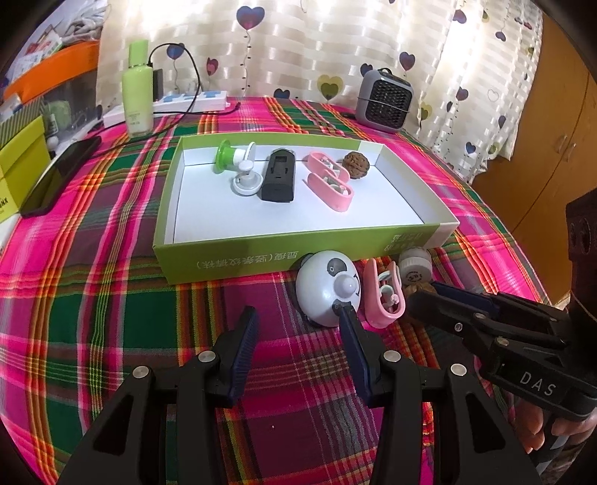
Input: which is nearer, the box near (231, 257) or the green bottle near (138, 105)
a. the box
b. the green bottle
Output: a.
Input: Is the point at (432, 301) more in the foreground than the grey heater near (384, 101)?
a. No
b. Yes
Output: b.
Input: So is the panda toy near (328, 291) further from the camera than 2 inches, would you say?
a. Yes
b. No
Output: a.
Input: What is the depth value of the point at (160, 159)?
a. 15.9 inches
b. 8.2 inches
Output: b.
